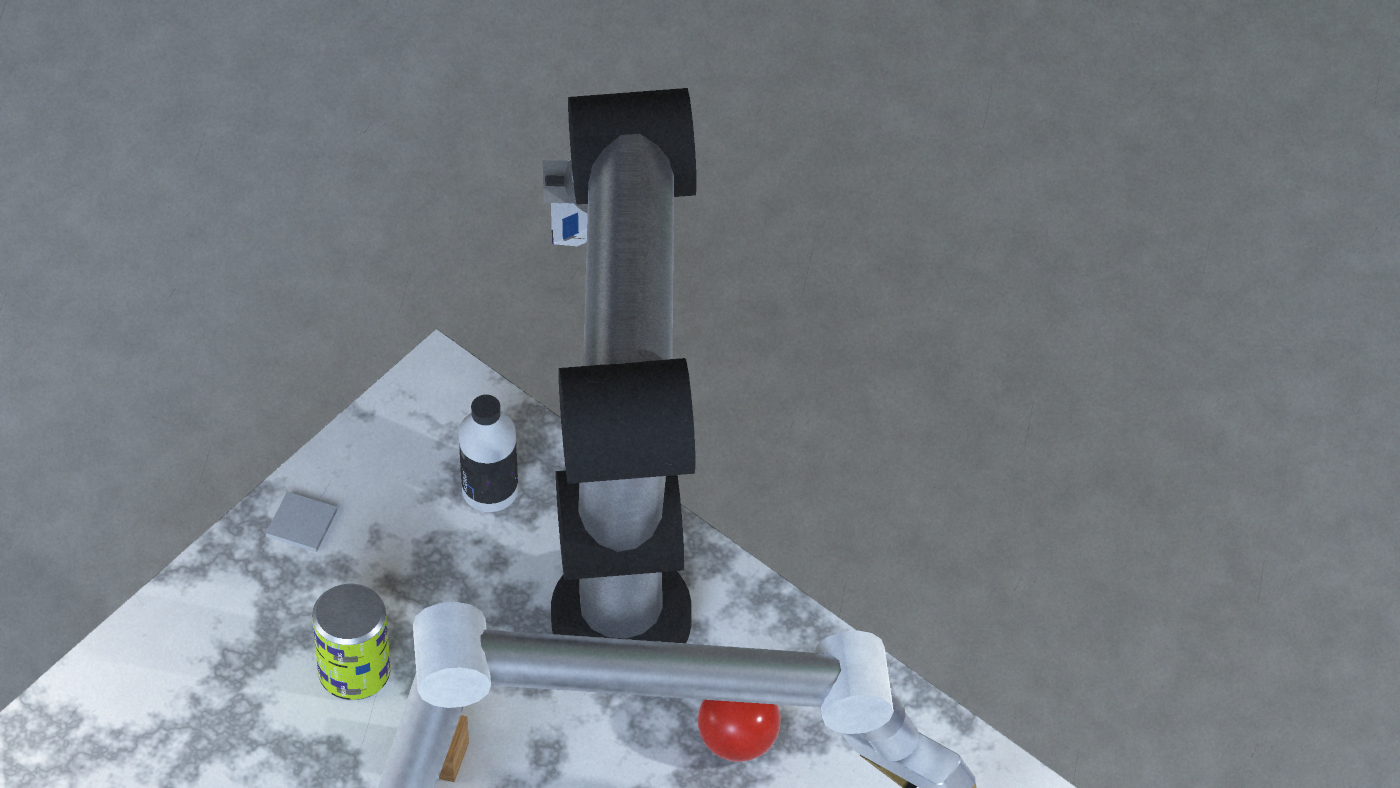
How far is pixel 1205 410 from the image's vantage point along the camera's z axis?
627.1 centimetres

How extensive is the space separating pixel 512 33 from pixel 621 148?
1631 millimetres

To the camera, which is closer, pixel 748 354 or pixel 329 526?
pixel 329 526

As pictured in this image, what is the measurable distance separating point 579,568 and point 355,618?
0.238 m

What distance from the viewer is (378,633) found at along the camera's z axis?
510.5 cm

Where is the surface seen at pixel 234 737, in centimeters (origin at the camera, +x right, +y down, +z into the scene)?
(-47.1, 34.8, 515.3)

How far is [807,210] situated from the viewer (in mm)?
6456

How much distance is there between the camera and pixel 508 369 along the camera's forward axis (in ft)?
20.688

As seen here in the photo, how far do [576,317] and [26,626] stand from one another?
31.44 inches

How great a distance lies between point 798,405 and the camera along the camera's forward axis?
6274mm

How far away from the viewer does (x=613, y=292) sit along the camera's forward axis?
191.12 inches

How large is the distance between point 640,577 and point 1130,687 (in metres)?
1.099

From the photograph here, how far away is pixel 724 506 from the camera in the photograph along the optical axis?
6184 millimetres

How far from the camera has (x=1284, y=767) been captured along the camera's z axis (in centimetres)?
596.4

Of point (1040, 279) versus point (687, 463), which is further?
point (1040, 279)

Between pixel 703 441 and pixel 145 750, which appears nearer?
pixel 145 750

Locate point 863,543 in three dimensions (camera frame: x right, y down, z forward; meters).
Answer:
(0.198, 0.181, 6.152)

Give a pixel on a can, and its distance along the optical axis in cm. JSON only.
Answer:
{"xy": [351, 641], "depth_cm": 509.3}
